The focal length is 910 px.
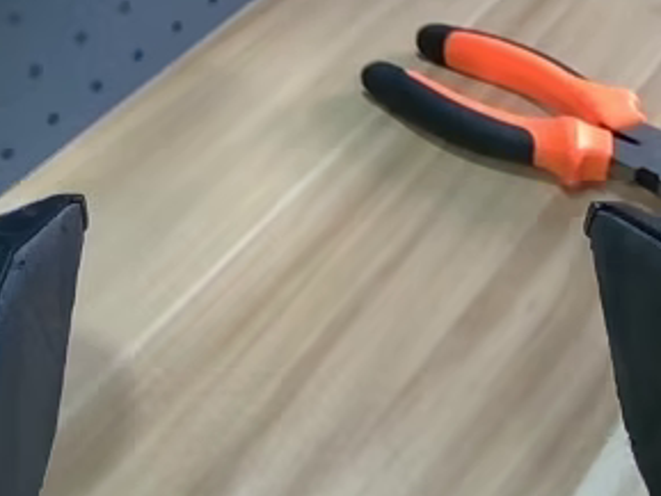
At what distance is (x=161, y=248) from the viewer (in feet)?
1.059

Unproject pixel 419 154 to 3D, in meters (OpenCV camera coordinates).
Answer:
(0.033, -0.036, 0.343)

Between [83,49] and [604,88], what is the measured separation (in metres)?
0.198

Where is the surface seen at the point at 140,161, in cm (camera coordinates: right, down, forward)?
(-7.5, -3.5, 35.4)

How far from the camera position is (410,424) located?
268mm

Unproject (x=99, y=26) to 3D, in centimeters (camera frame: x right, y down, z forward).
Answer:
(-9.0, -8.7, 34.2)

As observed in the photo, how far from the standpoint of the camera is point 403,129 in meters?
0.352

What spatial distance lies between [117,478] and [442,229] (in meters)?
0.135

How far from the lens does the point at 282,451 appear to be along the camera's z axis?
26.6 cm

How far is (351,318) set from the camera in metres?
0.295

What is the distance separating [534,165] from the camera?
1.088 feet

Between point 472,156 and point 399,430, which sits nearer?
point 399,430

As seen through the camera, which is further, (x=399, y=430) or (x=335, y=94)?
(x=335, y=94)

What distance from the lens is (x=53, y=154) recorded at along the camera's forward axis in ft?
1.158

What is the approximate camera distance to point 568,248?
0.306 meters

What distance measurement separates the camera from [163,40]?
0.372 metres

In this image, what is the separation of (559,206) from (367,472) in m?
0.119

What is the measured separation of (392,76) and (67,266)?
25.4 cm

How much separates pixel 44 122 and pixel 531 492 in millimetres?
219

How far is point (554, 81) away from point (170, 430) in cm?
19.2
